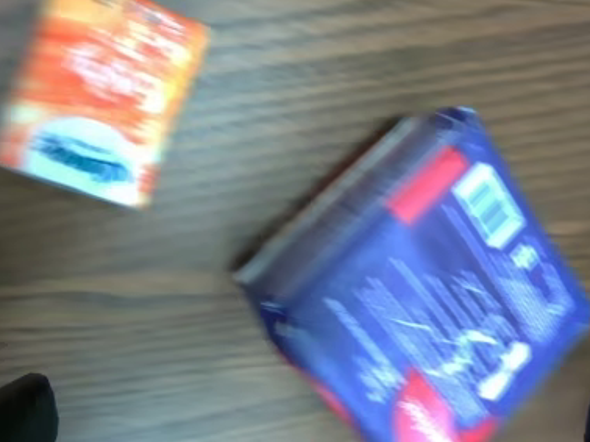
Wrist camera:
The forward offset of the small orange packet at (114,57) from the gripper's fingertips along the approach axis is 0.11 meters.
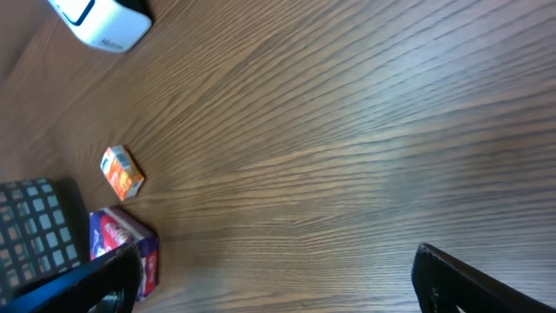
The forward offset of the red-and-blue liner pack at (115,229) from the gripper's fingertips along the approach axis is 0.28 meters.
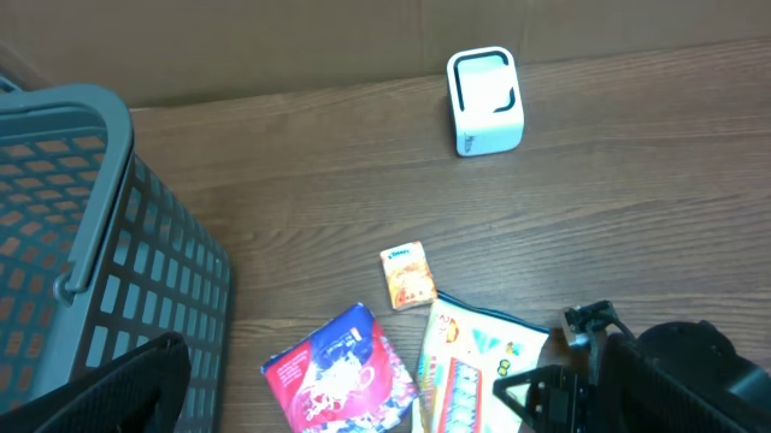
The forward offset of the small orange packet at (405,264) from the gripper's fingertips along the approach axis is 0.33 meters.
